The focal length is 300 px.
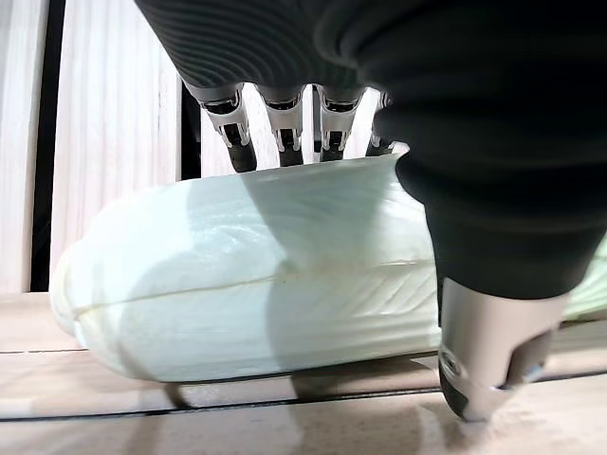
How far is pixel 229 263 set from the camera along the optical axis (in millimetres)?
82

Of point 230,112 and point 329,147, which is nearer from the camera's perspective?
point 230,112

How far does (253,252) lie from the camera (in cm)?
8.4

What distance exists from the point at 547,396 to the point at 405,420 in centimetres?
3.7

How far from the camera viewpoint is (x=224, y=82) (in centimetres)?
9.1

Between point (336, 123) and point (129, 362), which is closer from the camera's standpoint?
point (129, 362)

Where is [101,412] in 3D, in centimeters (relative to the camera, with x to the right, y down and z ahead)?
(-4.9, 3.9, 7.1)

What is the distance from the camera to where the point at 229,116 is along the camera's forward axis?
12.8cm

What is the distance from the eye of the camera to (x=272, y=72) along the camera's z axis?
0.260 feet

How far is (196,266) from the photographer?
0.080 m

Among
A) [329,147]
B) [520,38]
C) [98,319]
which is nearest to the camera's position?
[520,38]

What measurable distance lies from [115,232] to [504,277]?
0.094m

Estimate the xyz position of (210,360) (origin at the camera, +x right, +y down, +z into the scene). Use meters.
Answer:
(-0.026, 0.030, 0.077)

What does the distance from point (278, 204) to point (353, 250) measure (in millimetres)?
27

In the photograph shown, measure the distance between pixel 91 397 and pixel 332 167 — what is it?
9.0cm

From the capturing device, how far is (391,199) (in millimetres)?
88

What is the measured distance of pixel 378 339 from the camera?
0.279 ft
